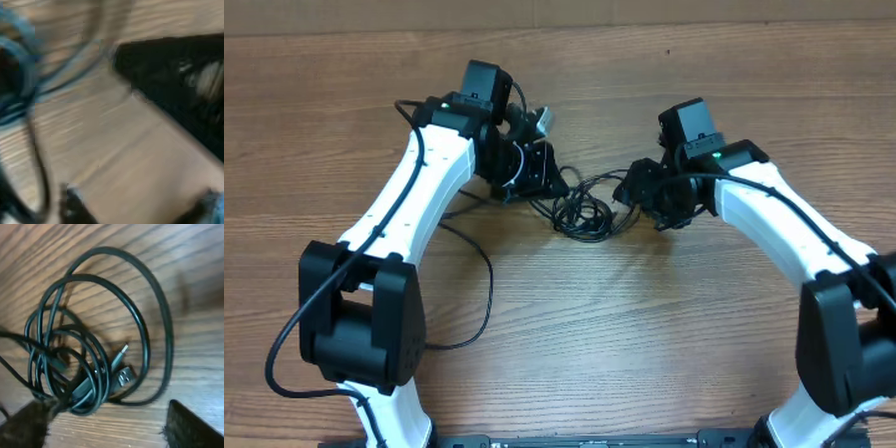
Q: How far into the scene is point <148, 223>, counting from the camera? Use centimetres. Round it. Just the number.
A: 47
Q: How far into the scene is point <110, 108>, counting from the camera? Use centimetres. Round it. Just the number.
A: 31
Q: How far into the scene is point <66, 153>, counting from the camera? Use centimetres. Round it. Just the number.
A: 29
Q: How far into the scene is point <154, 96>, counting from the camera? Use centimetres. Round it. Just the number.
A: 16
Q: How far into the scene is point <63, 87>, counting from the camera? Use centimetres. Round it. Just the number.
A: 26
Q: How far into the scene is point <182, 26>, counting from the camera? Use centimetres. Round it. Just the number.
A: 36
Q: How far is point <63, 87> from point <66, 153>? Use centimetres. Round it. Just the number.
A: 6
